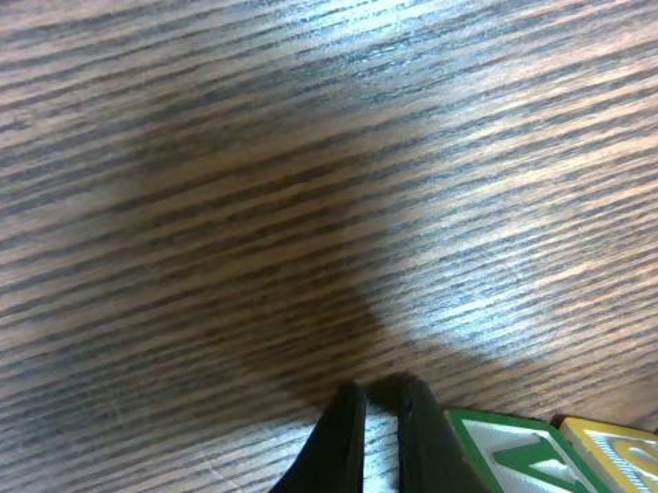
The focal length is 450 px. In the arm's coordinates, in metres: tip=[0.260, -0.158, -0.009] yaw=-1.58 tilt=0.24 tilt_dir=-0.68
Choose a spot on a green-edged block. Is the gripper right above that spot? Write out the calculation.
Green-edged block: pixel (528, 460)
Where the gripper would land: (370, 399)
Offset right in the picture ≈ 0.029 m
Offset up in the picture ≈ -0.005 m
Picture right, in the arm's axes = (cos(yaw), sin(yaw)) = (cos(-1.58), sin(-1.58)) = (-0.009, -1.000)
Picture up, in the arm's axes = (-sin(yaw), cos(yaw)) = (1.000, -0.009)
Move = offset right · picture right + offset up · picture up = 0.029 · (-0.009, -1.000) + (-0.005) · (1.000, -0.009) = (-0.005, -0.029) m
Target = tip + move = (0.260, -0.158) + (-0.005, -0.029) = (0.255, -0.187) m
Length of the move = √((-0.005)² + (-0.029)²) = 0.029 m
Lined up (within 0.02 m)? 0.029 ≥ 0.02, so no
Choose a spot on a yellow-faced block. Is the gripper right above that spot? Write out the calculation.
Yellow-faced block: pixel (638, 464)
Where the gripper would land: (370, 399)
Offset right in the picture ≈ 0.055 m
Offset up in the picture ≈ -0.010 m
Picture right, in the arm's axes = (cos(yaw), sin(yaw)) = (cos(-1.58), sin(-1.58)) = (-0.009, -1.000)
Picture up, in the arm's axes = (-sin(yaw), cos(yaw)) = (1.000, -0.009)
Move = offset right · picture right + offset up · picture up = 0.055 · (-0.009, -1.000) + (-0.010) · (1.000, -0.009) = (-0.010, -0.055) m
Target = tip + move = (0.260, -0.158) + (-0.010, -0.055) = (0.250, -0.213) m
Length of the move = √((-0.010)² + (-0.055)²) = 0.056 m
Lined up (within 0.02 m)? 0.056 ≥ 0.02, so no
